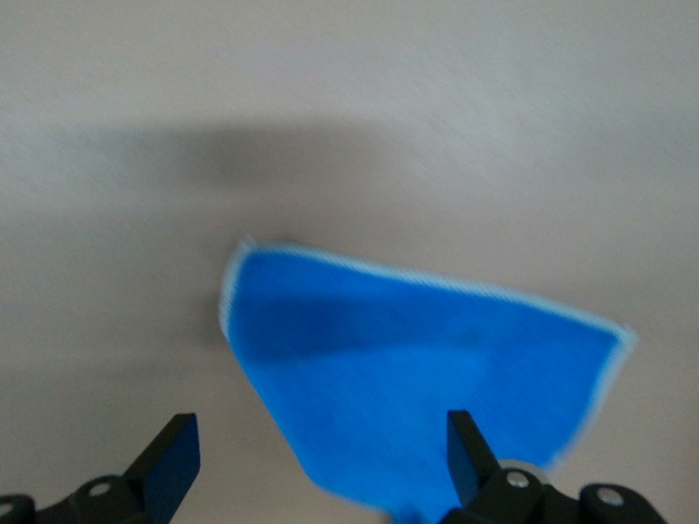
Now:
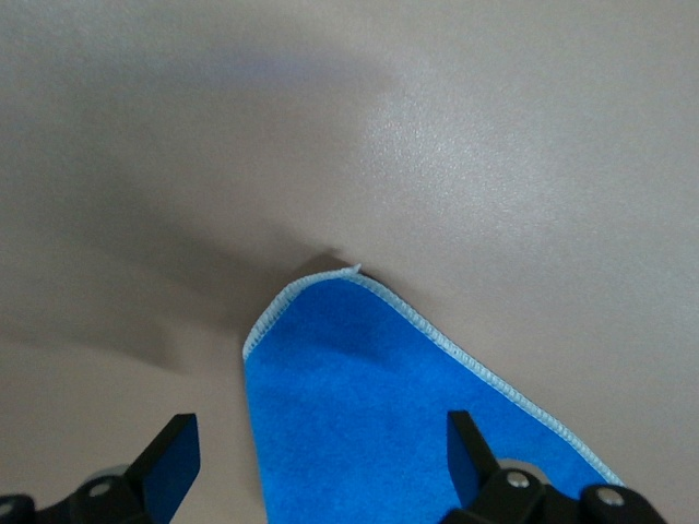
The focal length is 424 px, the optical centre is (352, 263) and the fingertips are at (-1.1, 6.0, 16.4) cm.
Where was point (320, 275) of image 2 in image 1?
[233, 258]
